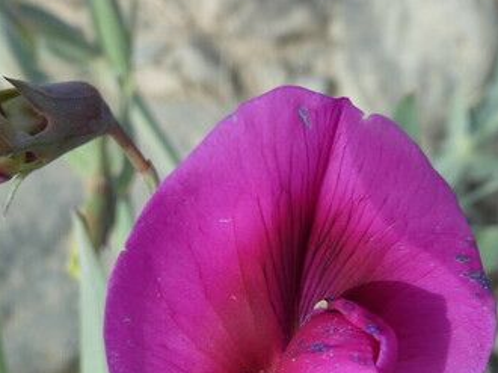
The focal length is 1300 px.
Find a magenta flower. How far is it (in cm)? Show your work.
Pixel: (301, 280)
Endpoints: (107, 310), (476, 255)
Span in the image = sqrt((476 - 107)**2 + (310 - 255)**2) = 373 px
Actual span ~ 2.7 cm
Depth = focal length * actual span / span in the image = 1300 * 2.7 / 373 = 9.4 cm
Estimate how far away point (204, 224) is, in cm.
9.1
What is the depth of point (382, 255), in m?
0.096
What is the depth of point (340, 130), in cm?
9.1
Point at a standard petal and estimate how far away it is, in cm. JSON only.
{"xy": [218, 263], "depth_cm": 9.2}
